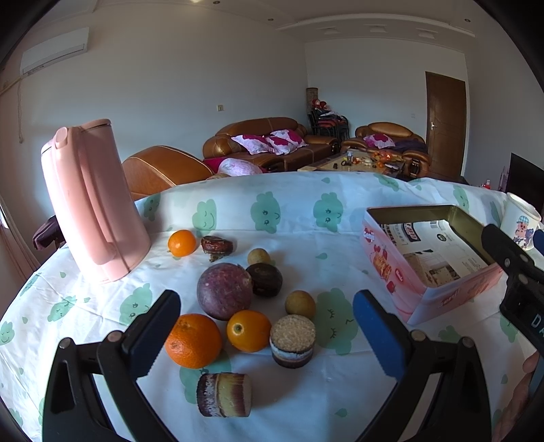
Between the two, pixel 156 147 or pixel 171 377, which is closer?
pixel 171 377

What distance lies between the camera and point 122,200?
23.9 centimetres

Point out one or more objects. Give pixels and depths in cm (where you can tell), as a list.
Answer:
- tin (431,258): 21.2 cm
- tangerine (182,242): 26.1 cm
- purple passion fruit (225,291): 15.8 cm
- pink kettle (91,200)

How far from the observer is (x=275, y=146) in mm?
2484

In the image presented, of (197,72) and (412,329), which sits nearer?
(412,329)

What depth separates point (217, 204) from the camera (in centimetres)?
31.7

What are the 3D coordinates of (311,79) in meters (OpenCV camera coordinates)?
(1.022, -3.459, 3.662)

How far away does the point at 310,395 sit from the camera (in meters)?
0.113

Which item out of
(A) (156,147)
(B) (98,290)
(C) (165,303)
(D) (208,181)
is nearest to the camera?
(C) (165,303)

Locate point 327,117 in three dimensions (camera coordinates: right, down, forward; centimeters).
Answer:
(120.7, -225.5, 349.4)

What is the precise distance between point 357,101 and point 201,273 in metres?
4.614

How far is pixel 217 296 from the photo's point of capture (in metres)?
0.156

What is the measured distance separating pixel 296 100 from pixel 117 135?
135.17 inches

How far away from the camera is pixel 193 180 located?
1067 mm

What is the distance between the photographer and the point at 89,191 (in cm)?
18.0

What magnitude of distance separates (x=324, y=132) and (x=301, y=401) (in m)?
4.244

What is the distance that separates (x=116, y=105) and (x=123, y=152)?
1.780ft

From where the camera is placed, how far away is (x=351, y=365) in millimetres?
129
